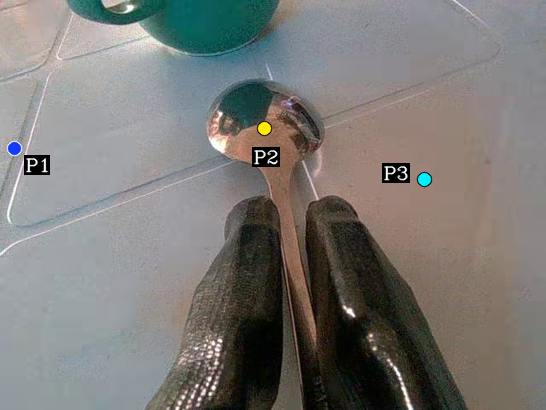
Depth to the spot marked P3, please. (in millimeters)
111

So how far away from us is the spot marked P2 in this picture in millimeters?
128

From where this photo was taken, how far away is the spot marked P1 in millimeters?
147

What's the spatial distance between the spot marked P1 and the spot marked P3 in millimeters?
163

